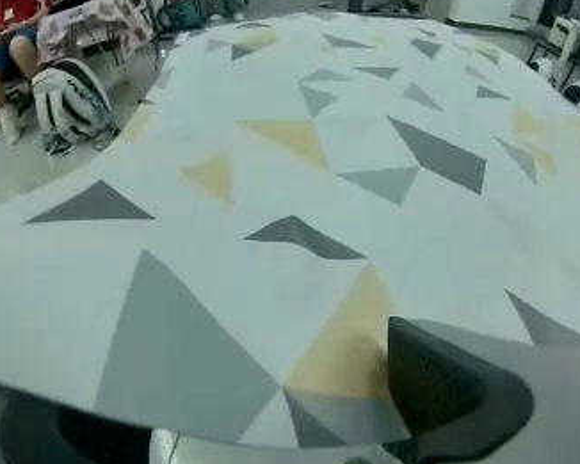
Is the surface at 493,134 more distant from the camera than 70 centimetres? no
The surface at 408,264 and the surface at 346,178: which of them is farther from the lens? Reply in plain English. the surface at 346,178
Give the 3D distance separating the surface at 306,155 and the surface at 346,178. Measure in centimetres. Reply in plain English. Just about 4 centimetres.
